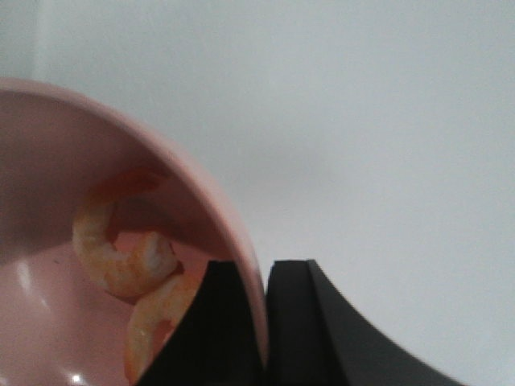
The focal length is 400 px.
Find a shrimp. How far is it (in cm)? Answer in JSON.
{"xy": [165, 305], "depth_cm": 16.0}
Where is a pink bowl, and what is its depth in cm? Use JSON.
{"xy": [63, 142], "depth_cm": 14.0}
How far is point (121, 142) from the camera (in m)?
0.14
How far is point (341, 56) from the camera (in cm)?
23.4
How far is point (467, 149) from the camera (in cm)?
23.8
